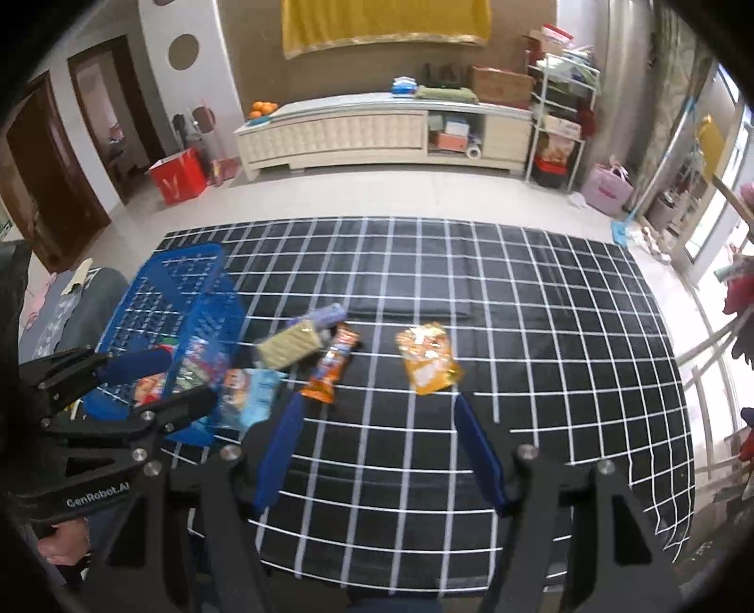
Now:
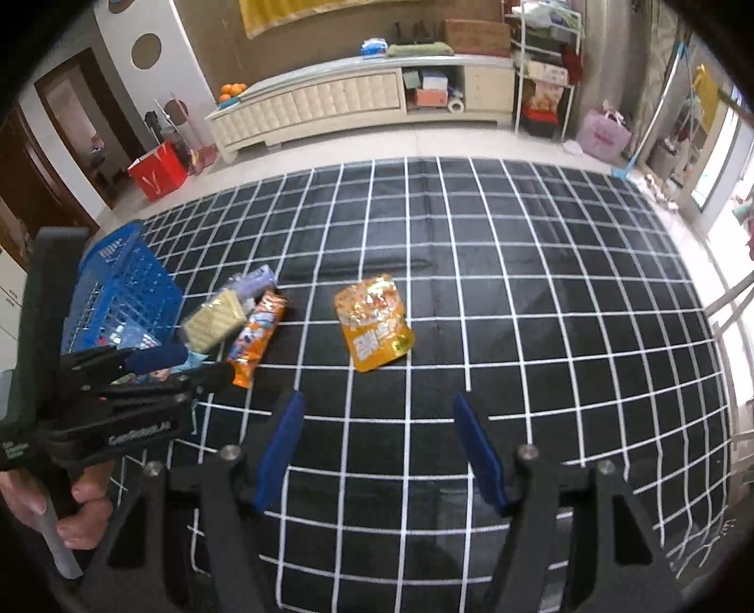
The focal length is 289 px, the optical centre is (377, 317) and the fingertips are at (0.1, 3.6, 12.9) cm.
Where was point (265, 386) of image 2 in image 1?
[340, 403]
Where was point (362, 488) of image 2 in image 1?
[420, 482]
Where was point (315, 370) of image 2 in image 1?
[383, 392]
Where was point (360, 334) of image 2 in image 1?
[419, 367]
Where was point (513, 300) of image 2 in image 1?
[528, 348]
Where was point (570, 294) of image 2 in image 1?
[569, 345]
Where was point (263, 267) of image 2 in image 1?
[335, 304]
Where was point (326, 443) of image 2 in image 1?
[392, 447]
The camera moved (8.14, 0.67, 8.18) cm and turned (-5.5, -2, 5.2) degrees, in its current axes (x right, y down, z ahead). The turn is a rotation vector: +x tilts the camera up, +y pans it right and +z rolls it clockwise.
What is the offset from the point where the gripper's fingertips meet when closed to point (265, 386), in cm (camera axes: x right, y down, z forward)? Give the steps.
In image 1: (340, 403)
Lens distortion: too large to triangulate
Depth: about 25.3 cm
Right of the camera: about -10.7 cm
Down from the camera: about 6.5 cm
From the fingertips = (right, down, depth) - fingertips = (-10.7, 6.5, 25.3) - (0.1, 3.6, 12.9) = (-10.8, 2.9, 12.4) cm
If I closed now, would that point be between the fingertips? no
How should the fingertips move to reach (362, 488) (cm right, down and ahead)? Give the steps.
In image 1: (420, 482)
Lens distortion: too large to triangulate
Depth: about 19.9 cm
Right of the camera: about -1.2 cm
Down from the camera: about 13.4 cm
From the fingertips = (right, down, depth) - fingertips = (-1.2, 13.4, 19.9) - (0.1, 3.6, 12.9) = (-1.3, 9.8, 7.0) cm
If I closed now, would that point be between the fingertips? no
